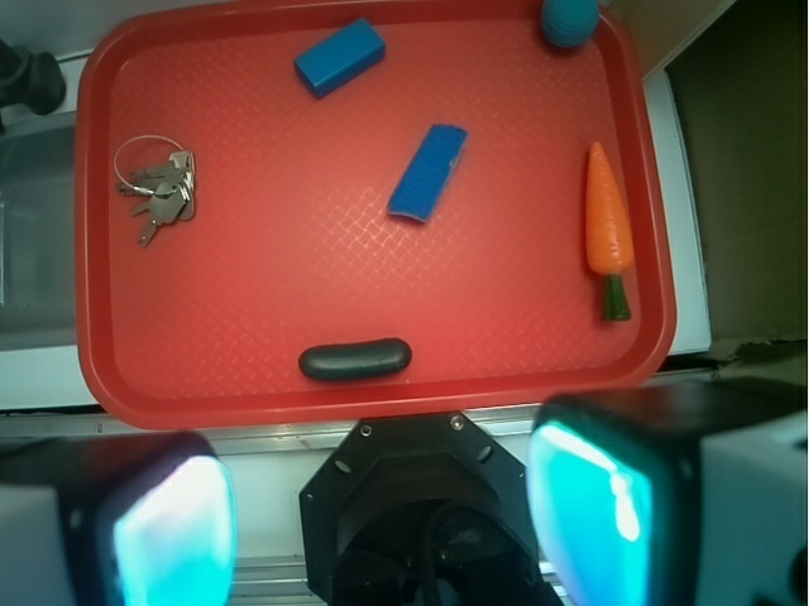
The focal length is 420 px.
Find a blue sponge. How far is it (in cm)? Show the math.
Position in the image: (429, 172)
Edges: (406, 216), (450, 126)
Span in pixels = √((450 - 406)² + (216 - 126)²) = 100 px
Actual span ≈ 7.0 cm
Distance = focal length · actual span / span in pixels = 420 · 7.0 / 100 = 29.4 cm
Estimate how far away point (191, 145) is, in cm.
29.7
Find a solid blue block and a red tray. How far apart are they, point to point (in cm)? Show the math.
Solid blue block: at (339, 57), depth ≈ 29.1 cm
Red tray: at (254, 317), depth ≈ 29.0 cm
Difference across the image ≈ 19.5 cm
Depth difference = 29.1 - 29.0 = 0.1 cm
Straight-line distance = √(difference across the image² + depth difference²) = √(19.5² + 0.1²) = 19.5 cm
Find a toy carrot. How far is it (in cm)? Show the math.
Position in the image: (607, 227)
Edges: (585, 231), (631, 231)
Span in pixels = 631 - 585 = 46 px
Actual span ≈ 3.0 cm
Distance = focal length · actual span / span in pixels = 420 · 3.0 / 46 = 27.4 cm
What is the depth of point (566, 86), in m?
0.30
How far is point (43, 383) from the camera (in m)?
0.29
